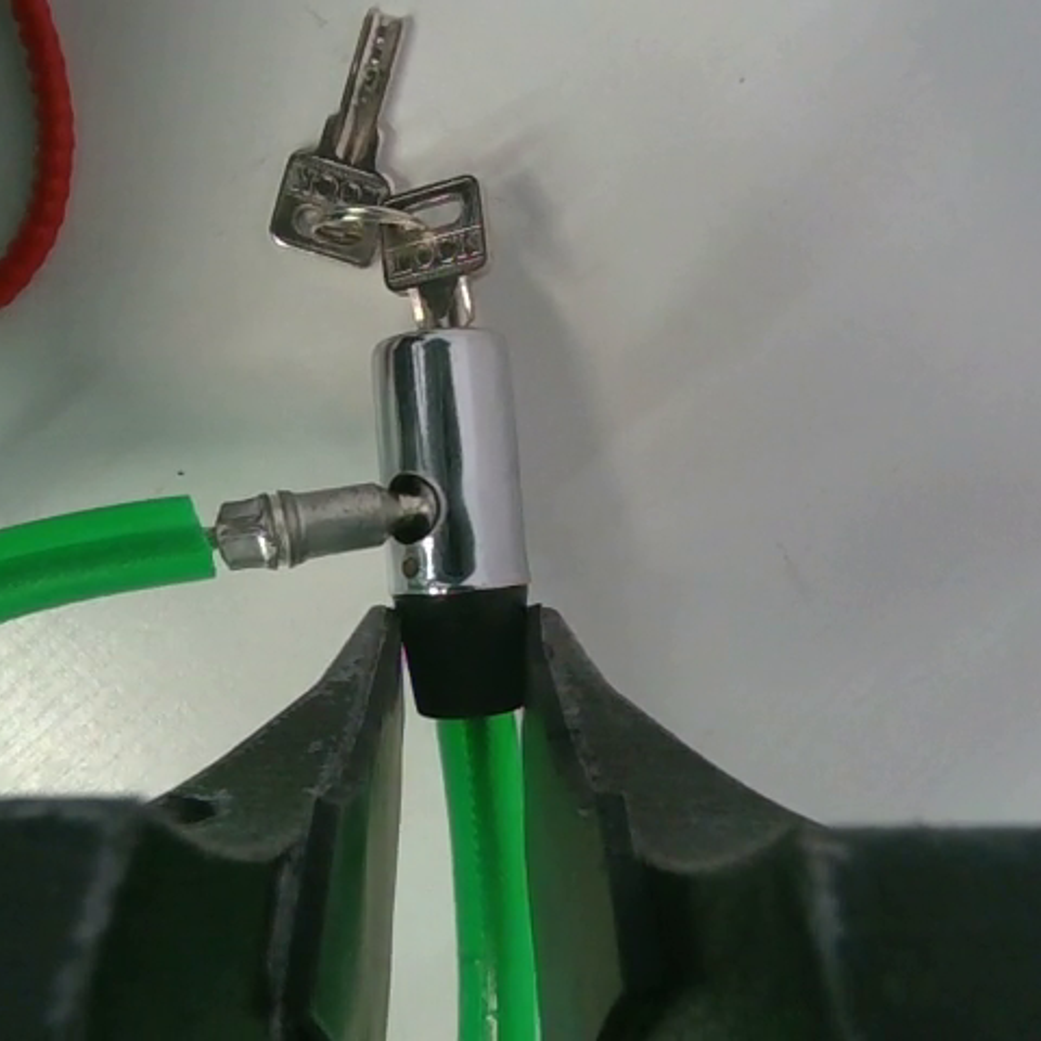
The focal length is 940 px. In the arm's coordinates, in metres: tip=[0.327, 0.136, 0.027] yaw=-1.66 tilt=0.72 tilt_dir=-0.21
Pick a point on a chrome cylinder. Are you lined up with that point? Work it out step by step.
Chrome cylinder: pixel (439, 367)
Going straight down, the gripper lands at: (466, 626)
Error right in the image ≈ -0.005 m
Error up in the image ≈ 0.041 m
Image right, in the arm's axes = (cos(yaw), sin(yaw)) = (cos(-1.66), sin(-1.66)) = (-0.089, -0.996)
Image up, in the arm's axes = (-sin(yaw), cos(yaw)) = (0.996, -0.089)
Move = error right × image right + error up × image up = -0.005 × (-0.089, -0.996) + 0.041 × (0.996, -0.089) = (0.041, 0.001) m
Goal = tip + move = (0.327, 0.136) + (0.041, 0.001) = (0.368, 0.137) m
Length of the move = √(0.041² + 0.001²) = 0.041 m
Lined up (within 0.02 m)? 0.041 ≥ 0.02, so no
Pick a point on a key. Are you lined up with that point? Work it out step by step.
Key: pixel (432, 248)
Going straight down, the gripper lands at: (466, 626)
Error right in the image ≈ -0.004 m
Error up in the image ≈ 0.061 m
Image right, in the arm's axes = (cos(yaw), sin(yaw)) = (cos(-1.66), sin(-1.66)) = (-0.089, -0.996)
Image up, in the arm's axes = (-sin(yaw), cos(yaw)) = (0.996, -0.089)
Move = error right × image right + error up × image up = -0.004 × (-0.089, -0.996) + 0.061 × (0.996, -0.089) = (0.061, -0.001) m
Goal = tip + move = (0.327, 0.136) + (0.061, -0.001) = (0.388, 0.135) m
Length of the move = √(0.061² + (-0.001)²) = 0.061 m
Lined up (within 0.02 m)? 0.061 ≥ 0.02, so no
